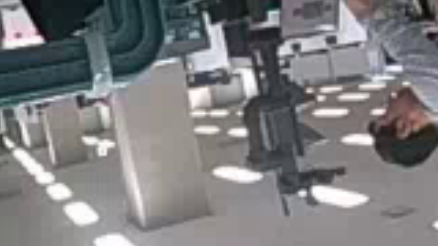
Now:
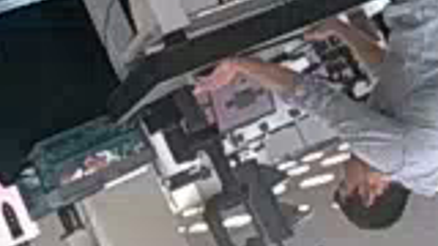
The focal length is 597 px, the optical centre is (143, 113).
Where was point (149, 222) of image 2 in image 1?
[165, 112]
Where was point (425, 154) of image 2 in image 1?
out of view
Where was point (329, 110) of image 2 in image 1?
[399, 40]
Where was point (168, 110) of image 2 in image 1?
[235, 4]
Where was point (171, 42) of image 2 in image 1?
out of view
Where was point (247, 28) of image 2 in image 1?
out of view
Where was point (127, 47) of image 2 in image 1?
out of view
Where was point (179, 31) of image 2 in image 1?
out of view
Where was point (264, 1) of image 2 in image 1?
out of view
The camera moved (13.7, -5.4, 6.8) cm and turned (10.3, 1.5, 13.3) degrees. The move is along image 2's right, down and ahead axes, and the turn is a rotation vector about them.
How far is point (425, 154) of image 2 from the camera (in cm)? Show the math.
In image 1: out of view, so can't triangulate
Estimated depth ≈ 167.6 cm
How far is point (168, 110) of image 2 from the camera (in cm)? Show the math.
In image 1: (235, 4)
Lens distortion: small
Corrected for the turn = (235, 4) rotated by (-10.3, -1.5, -13.3) degrees = (203, 96)
Parallax in x = 203 - 168 = 35 px
Pixels from centre = 203 - 143 = 60 px
Depth = (focal length * move right - pixels from centre * move ahead) / parallax = (597 * 13.7 - 60 * 6.8) / 35 = (8178.9 - 408) / 35 = 7770.9 / 35 = 222.0 cm
